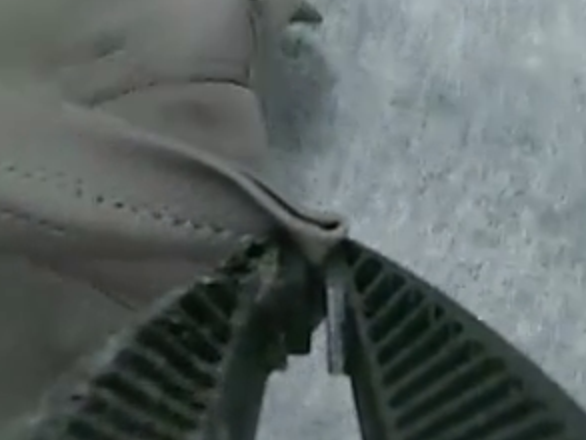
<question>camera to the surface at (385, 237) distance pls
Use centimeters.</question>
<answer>28 cm</answer>
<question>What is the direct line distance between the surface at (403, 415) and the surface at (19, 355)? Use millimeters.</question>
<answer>158 mm</answer>
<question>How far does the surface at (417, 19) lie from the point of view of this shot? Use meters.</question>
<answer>0.28 m</answer>
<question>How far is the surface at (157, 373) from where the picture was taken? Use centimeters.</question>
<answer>10 cm</answer>
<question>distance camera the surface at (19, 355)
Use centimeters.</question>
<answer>23 cm</answer>
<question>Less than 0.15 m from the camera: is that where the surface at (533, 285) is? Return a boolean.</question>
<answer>False</answer>
